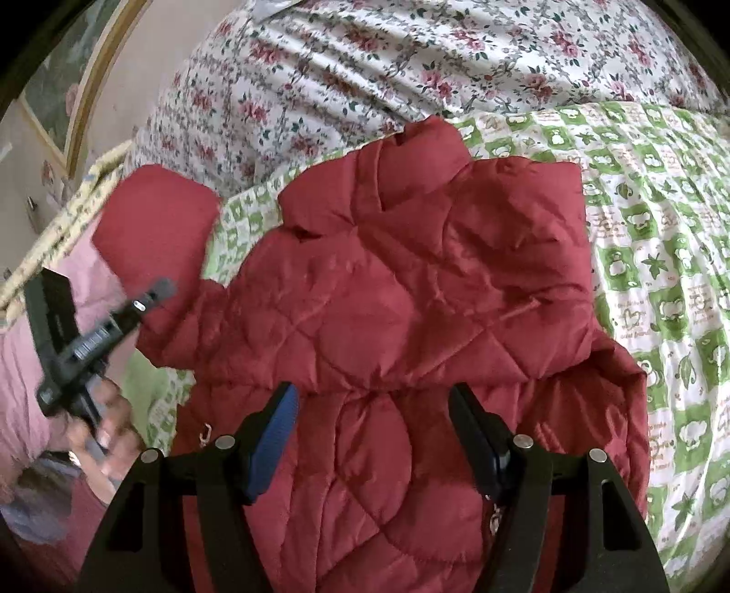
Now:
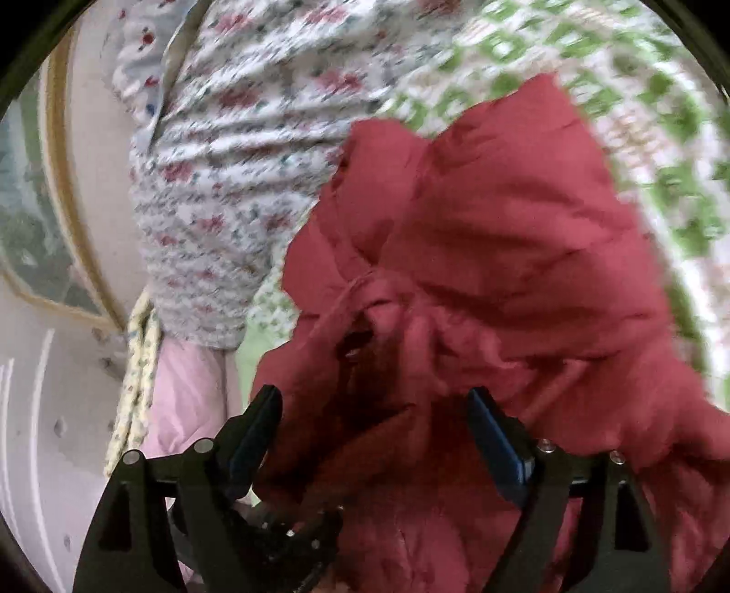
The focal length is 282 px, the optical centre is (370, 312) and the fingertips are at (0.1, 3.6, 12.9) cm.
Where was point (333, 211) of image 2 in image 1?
[376, 159]
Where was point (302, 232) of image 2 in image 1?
[334, 162]
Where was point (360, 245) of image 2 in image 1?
[383, 192]
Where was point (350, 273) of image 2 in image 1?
[361, 208]
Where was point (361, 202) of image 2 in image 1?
[407, 165]
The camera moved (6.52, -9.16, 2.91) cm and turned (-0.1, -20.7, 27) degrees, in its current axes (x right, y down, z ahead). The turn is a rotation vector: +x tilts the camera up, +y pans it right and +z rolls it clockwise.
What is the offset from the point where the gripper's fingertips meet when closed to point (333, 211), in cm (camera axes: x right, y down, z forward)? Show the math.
Same point in image 1: (376, 159)
Lens distortion: too large to triangulate
Depth ≈ 26.6 cm
Right of the camera ≈ -3.6 cm
Down from the camera ≈ -10.0 cm
Offset = (right, down, depth) − fingertips = (-3.6, -10.0, 26.6) − (0.1, 3.6, 12.9) = (-3.7, -13.6, 13.7) cm
Between the fingers? no
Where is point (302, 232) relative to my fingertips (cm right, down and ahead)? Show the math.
Same point in image 1: (334, 162)
Lens distortion: too large to triangulate
Depth ≈ 31.8 cm
Right of the camera ≈ -8.0 cm
Down from the camera ≈ -9.4 cm
Offset = (right, down, depth) − fingertips = (-8.0, -9.4, 31.8) − (0.1, 3.6, 12.9) = (-8.1, -13.0, 18.9) cm
Between the fingers? no
